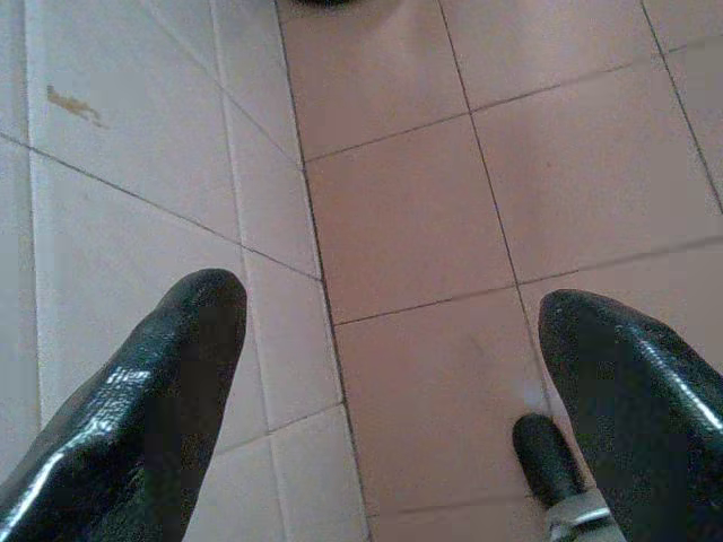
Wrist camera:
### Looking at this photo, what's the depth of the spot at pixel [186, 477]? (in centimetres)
Close to 7.1 cm.

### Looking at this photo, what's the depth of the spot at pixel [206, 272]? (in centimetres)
About 9.2 cm.

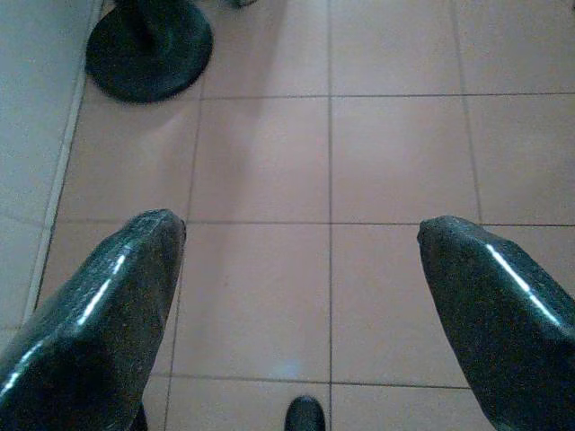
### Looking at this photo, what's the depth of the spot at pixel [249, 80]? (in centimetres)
Close to 84.0 cm.

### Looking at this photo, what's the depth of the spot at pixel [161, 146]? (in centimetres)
About 81.7 cm.

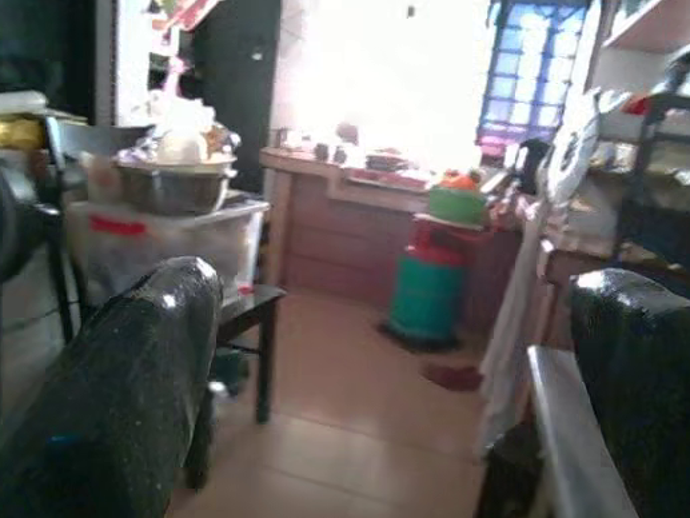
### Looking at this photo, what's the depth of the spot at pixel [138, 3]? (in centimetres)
Close to 146.4 cm.

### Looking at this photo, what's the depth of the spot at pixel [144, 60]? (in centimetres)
About 152.3 cm.

